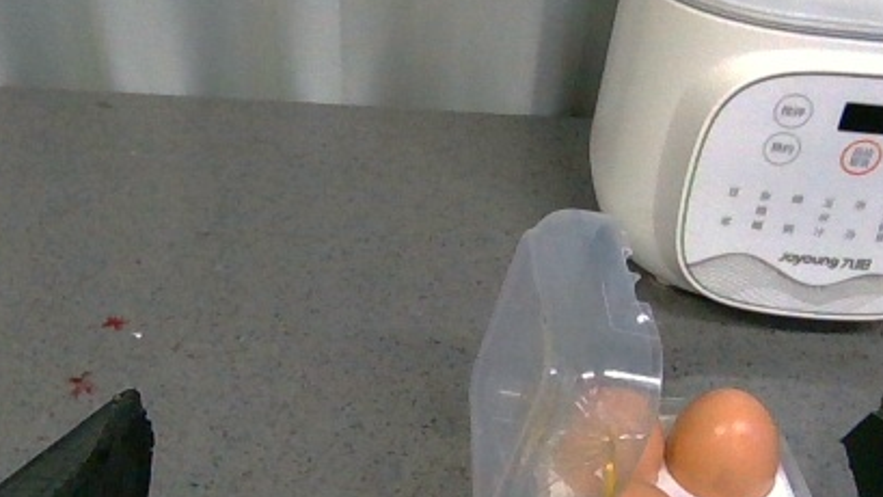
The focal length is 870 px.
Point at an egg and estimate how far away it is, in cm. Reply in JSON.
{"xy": [724, 435], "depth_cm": 32.2}
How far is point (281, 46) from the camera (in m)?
0.671
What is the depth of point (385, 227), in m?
0.542
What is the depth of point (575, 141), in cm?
68.0
